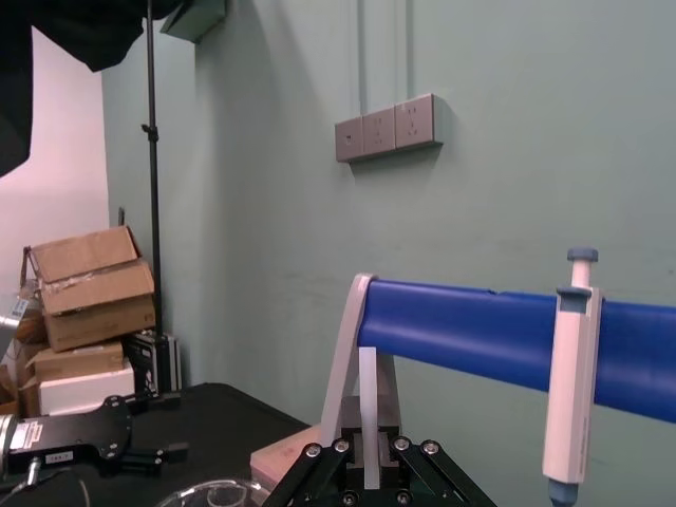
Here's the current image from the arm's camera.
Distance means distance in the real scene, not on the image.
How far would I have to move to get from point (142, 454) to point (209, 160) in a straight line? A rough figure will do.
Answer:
127cm
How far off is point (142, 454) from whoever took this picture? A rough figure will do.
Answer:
40cm
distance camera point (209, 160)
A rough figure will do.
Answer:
151cm
